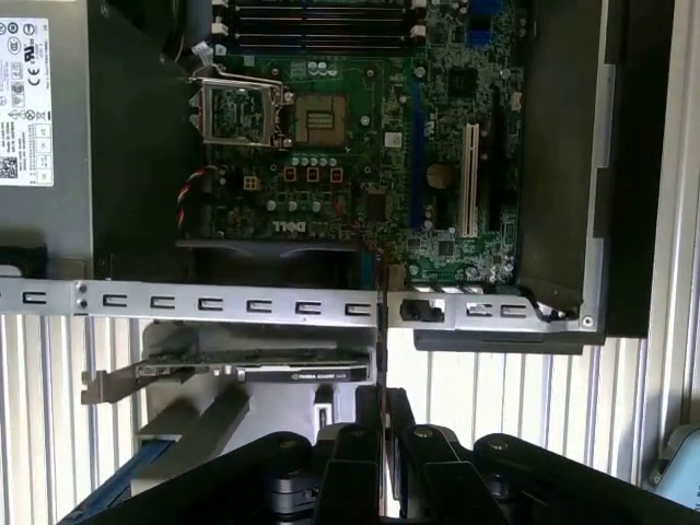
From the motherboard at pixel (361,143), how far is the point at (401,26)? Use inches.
Roughly 3.6 in.
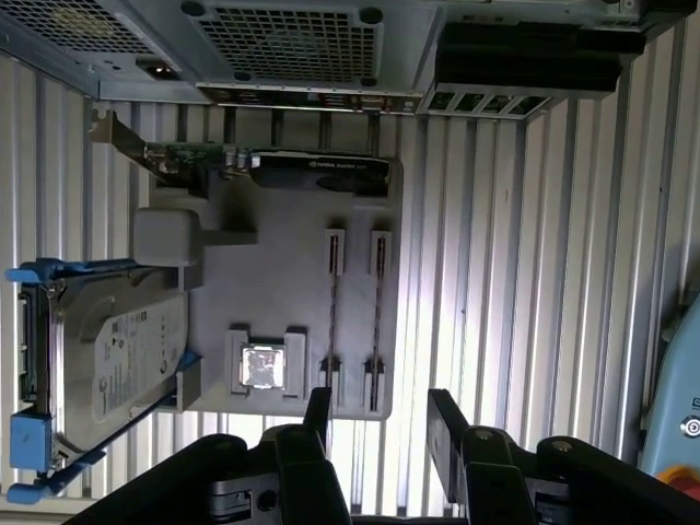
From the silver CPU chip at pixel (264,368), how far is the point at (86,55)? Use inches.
Roughly 10.1 in.
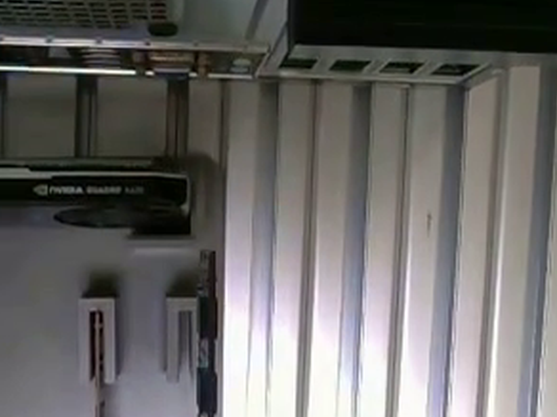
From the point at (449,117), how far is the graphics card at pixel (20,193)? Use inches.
Roughly 7.4 in.
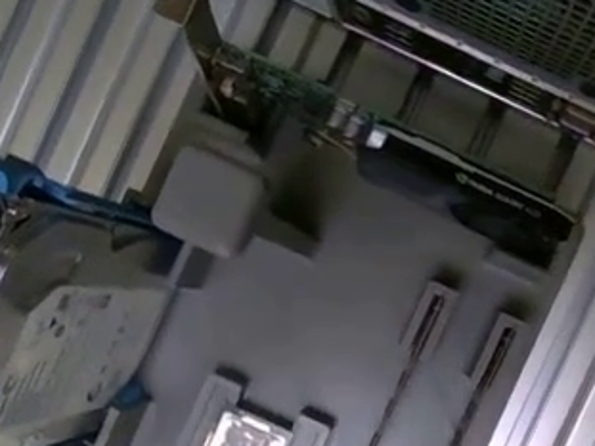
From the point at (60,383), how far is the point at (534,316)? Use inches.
Roughly 8.4 in.
